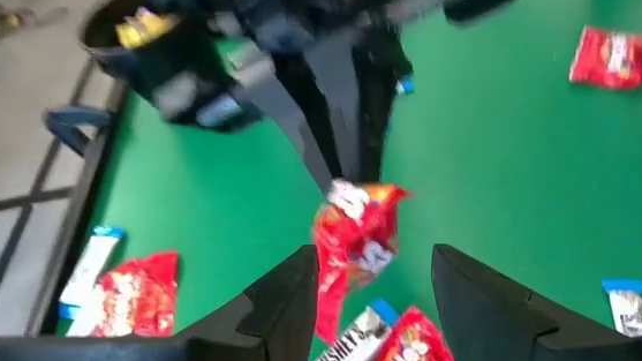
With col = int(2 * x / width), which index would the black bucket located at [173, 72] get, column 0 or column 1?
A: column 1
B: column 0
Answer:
B
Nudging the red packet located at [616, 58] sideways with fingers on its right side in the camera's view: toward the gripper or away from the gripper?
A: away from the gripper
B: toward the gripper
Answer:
B
